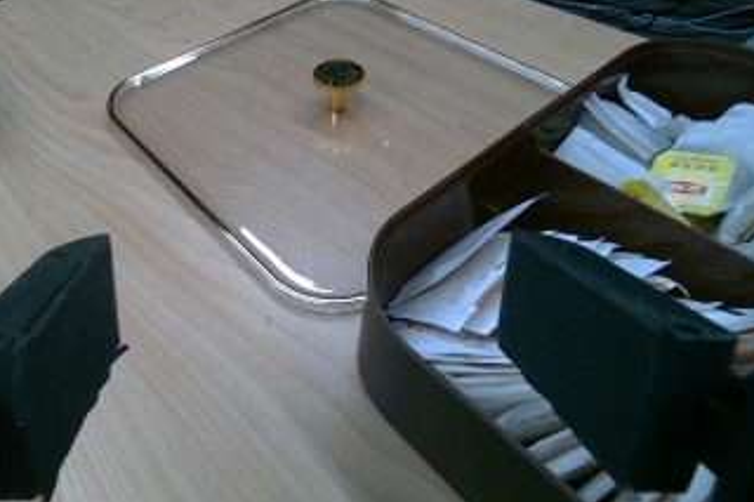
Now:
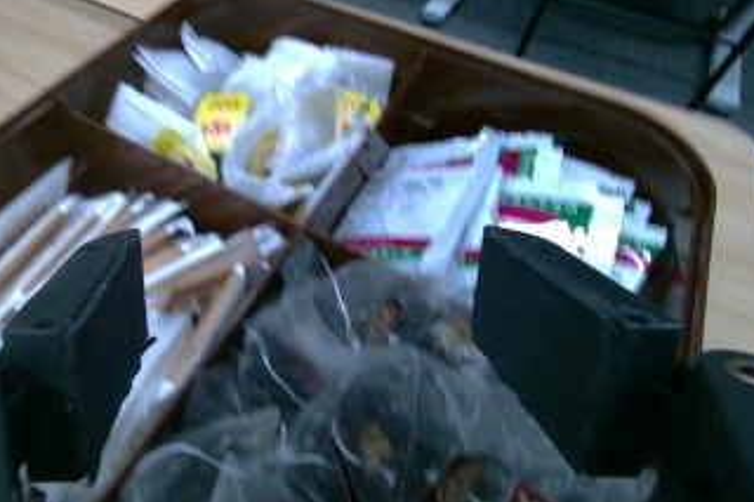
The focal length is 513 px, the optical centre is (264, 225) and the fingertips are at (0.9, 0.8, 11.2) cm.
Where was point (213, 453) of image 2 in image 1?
out of view
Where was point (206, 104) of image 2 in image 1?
[664, 160]
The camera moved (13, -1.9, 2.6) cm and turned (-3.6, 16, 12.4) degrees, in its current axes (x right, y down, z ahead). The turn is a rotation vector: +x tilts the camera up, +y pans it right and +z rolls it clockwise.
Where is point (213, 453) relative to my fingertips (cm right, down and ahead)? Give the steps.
In image 1: out of view, so can't triangulate
Depth ≈ 14.2 cm
Right of the camera = (x - centre x) * depth / focal length = (213 - 264) * 14.2 / 513 = -1.4 cm
Down from the camera = (y - centre y) * depth / focal length = (453 - 225) * 14.2 / 513 = 6.3 cm
Offset = (right, down, depth) - fingertips = (-1.4, 6.3, 14.2) - (0.9, 0.8, 11.2) = (-2.3, 5.5, 3.0) cm
Between the fingers? no
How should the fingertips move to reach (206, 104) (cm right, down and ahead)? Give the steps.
In image 1: (664, 160)
Lens distortion: small
With the camera's turn undone = (664, 160) rotated by (3.6, -16, -12.4) degrees = (453, 80)
Parallax in x = 453 - 206 = 247 px
Pixels from centre = 453 - 264 = 189 px
Depth = (focal length * move right - pixels from centre * move ahead) / parallax = (513 * 13 - 189 * 2.6) / 247 = (6669 - 491.4) / 247 = 6177.6 / 247 = 25.0 cm
Right of the camera = (x - centre x) * depth / focal length = (206 - 264) * 25.0 / 513 = -2.8 cm
Down from the camera = (y - centre y) * depth / focal length = (104 - 225) * 25.0 / 513 = -5.9 cm
Offset = (right, down, depth) - fingertips = (-2.8, -5.9, 25.0) - (0.9, 0.8, 11.2) = (-3.7, -6.7, 13.8) cm
Between the fingers? no
